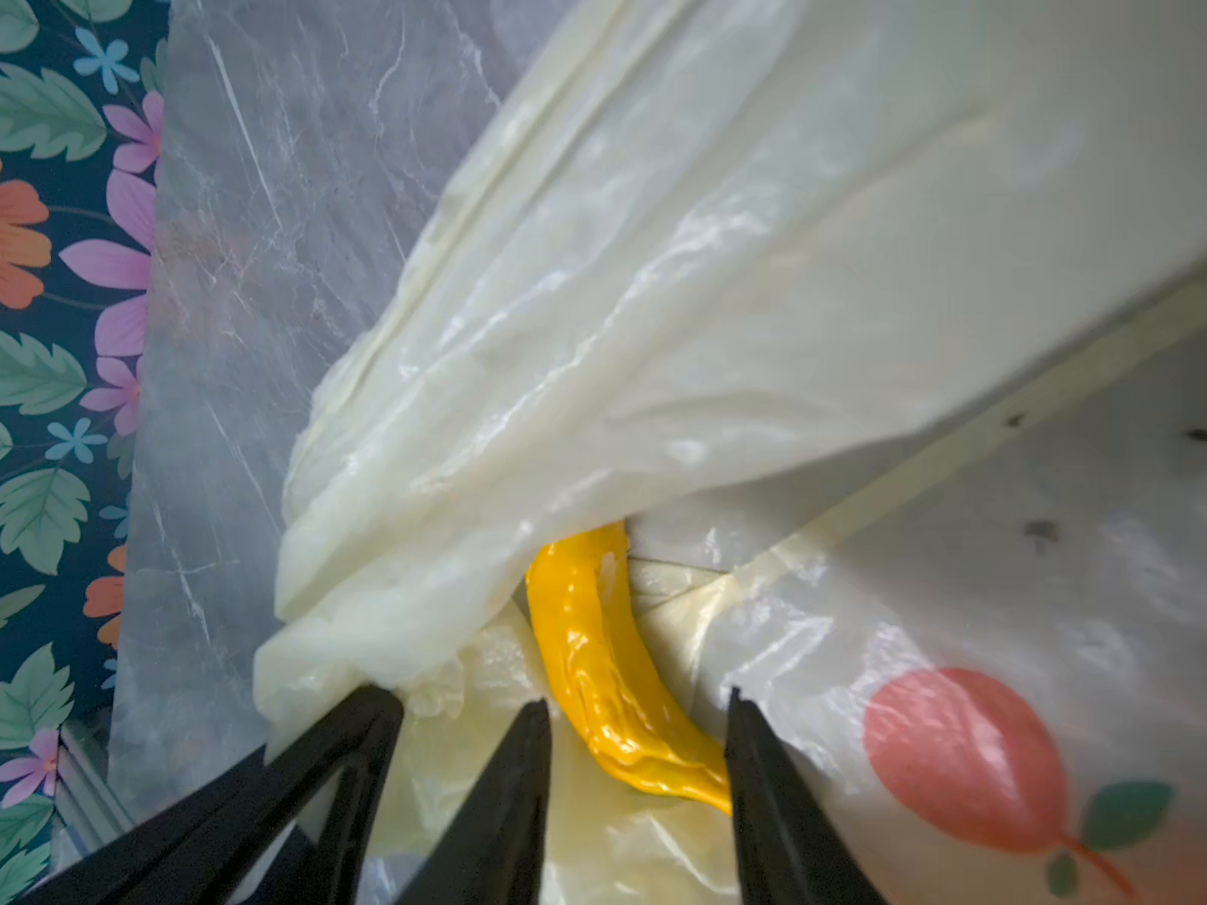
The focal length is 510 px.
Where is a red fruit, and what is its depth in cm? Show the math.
Pixel: (956, 740)
Endpoints: (928, 821), (1019, 697)
Size in the image = √((1019 − 928)² + (821 − 697)²) = 154 px
True size ≈ 4.0 cm
Depth = focal length × true size ÷ size in the image = 510 × 4.0 ÷ 154 = 13.2 cm
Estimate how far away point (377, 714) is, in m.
0.128
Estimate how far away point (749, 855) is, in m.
0.087
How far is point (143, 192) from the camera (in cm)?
37.8
